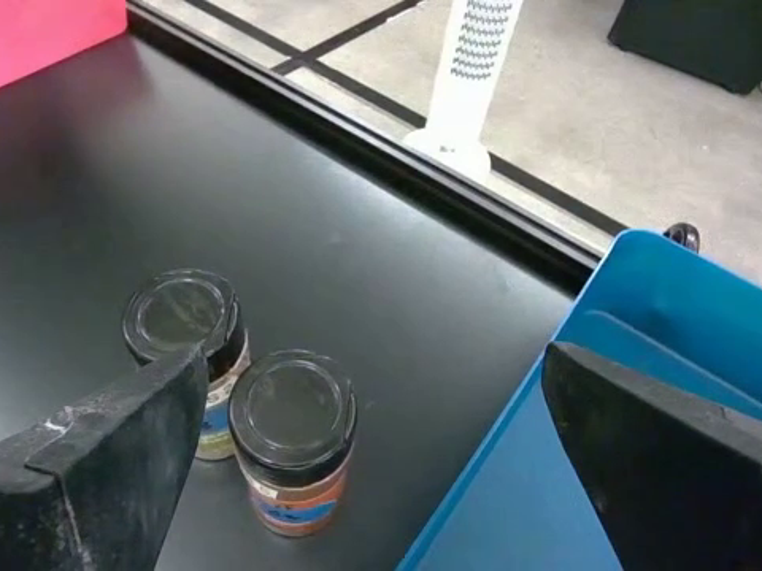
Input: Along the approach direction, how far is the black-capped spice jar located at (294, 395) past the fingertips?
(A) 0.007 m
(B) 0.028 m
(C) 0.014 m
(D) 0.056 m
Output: (D) 0.056 m
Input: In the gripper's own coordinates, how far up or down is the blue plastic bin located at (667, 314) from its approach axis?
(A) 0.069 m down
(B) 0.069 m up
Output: (A) 0.069 m down
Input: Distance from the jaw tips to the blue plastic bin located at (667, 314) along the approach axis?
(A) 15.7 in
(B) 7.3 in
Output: (B) 7.3 in
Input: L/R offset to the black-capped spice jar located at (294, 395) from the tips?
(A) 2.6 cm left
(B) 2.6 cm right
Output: (A) 2.6 cm left
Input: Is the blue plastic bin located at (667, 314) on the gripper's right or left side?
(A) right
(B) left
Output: (A) right
